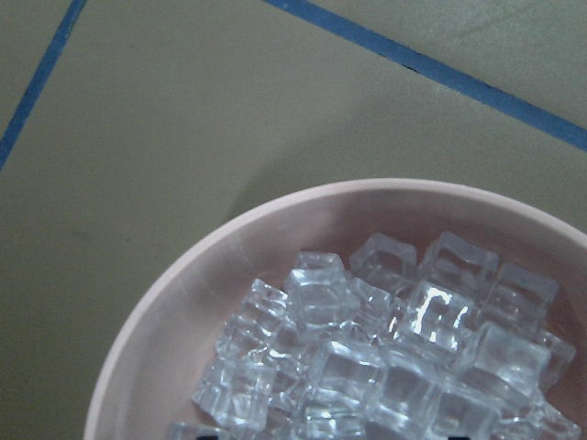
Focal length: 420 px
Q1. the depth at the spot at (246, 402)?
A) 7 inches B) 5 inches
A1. A

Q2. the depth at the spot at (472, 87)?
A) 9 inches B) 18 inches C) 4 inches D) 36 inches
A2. A

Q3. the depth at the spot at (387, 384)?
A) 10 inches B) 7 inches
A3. B

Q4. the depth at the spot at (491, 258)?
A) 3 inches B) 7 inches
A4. B

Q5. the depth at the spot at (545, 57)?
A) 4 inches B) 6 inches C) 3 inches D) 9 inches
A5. D

